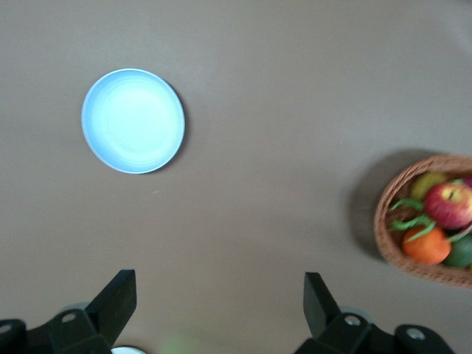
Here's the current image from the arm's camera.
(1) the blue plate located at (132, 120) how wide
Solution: ~20.1cm
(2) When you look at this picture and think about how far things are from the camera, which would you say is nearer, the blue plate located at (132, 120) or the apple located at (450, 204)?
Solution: the apple
